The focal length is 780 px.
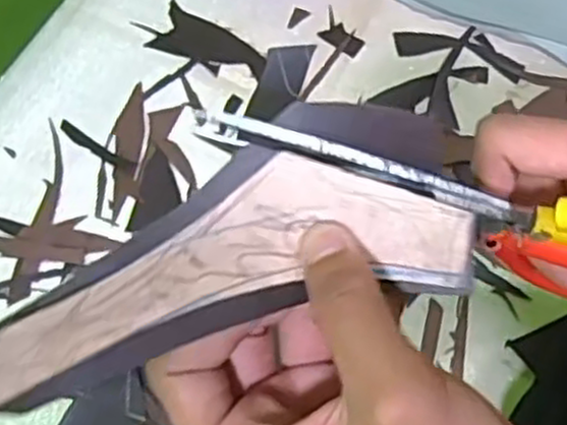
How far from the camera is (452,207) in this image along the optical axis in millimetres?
243

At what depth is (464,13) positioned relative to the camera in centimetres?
71.4

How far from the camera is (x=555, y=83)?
2.280 feet

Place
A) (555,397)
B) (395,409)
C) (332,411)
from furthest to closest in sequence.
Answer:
(555,397)
(332,411)
(395,409)

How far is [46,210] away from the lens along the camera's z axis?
0.699m

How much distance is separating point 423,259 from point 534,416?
0.943 feet

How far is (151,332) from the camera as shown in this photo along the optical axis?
23.3 cm

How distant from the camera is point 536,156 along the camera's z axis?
257 mm

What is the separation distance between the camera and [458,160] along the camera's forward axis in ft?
2.204

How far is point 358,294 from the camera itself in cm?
22.6

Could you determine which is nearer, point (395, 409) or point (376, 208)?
point (395, 409)

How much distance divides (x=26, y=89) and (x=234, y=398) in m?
0.557

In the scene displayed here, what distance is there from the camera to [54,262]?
2.230 ft

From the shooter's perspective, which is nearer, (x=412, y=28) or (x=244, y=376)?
(x=244, y=376)

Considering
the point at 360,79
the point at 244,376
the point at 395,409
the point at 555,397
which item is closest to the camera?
the point at 395,409

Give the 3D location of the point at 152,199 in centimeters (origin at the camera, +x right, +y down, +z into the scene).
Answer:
(-11.2, -1.2, 69.2)

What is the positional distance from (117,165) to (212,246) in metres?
0.484

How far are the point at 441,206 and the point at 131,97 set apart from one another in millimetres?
533

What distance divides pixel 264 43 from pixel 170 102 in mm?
103

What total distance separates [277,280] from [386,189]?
4.4 centimetres

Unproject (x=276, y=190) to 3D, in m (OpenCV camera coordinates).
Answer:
(-0.002, -0.007, 0.248)

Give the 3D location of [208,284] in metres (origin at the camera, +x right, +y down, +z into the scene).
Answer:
(-0.022, 0.021, 0.239)

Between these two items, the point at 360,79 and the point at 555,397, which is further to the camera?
the point at 360,79
